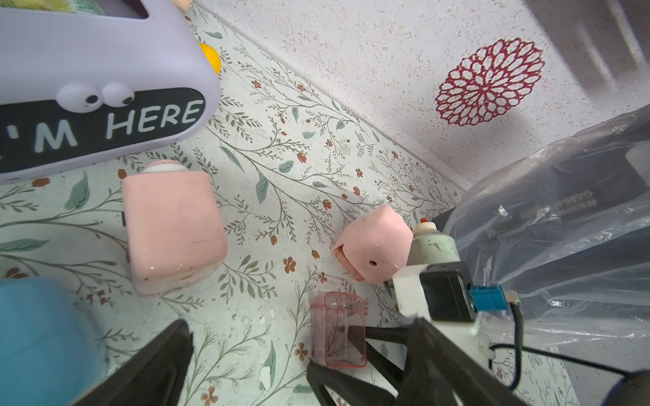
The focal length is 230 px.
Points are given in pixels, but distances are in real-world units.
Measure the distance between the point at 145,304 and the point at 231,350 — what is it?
7.6 centimetres

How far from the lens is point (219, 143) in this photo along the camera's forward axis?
0.257m

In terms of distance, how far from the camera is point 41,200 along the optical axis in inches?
6.02

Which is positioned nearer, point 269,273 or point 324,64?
point 269,273

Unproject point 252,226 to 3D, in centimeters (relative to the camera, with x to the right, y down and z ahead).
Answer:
(-7.8, 2.3, 24.4)

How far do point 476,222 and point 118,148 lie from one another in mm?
410

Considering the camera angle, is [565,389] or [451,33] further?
[565,389]

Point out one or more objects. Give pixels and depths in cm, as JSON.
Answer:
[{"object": "blue sharpener", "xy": [37, 342], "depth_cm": 9.0}, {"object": "tray", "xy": [337, 328], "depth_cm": 25.6}]

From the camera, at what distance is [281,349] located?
0.214 meters

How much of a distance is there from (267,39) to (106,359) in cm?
44.9

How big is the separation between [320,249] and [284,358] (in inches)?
4.39

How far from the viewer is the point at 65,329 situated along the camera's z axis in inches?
4.29

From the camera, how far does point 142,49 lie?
0.459ft

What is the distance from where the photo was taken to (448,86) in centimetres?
47.0

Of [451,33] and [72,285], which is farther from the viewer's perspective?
[451,33]

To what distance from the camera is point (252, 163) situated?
27.5 cm

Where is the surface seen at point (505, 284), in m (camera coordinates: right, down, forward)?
(0.231, 0.098, 0.321)

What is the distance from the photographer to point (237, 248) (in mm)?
225
